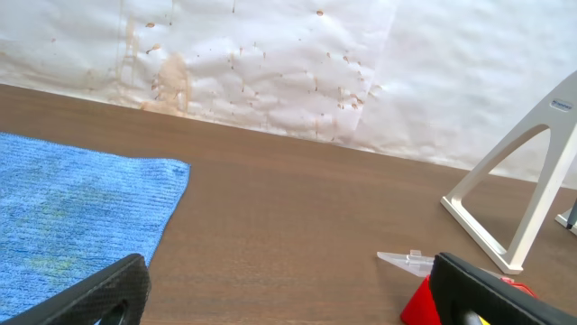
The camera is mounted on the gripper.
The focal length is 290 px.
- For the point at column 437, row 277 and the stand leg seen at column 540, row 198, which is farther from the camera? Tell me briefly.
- The stand leg seen at column 540, row 198 is the farther one.
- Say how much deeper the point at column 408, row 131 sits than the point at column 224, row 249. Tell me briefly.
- My estimate is 34.6 cm.
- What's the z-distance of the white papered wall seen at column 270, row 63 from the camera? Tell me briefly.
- Its depth is about 56.3 cm.
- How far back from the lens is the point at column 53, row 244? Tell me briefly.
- Looks like 27.2 cm.
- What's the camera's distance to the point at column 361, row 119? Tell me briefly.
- I'd estimate 63.8 cm.
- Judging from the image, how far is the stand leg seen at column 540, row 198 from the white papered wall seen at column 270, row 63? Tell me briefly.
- Estimated: 46.9 cm.
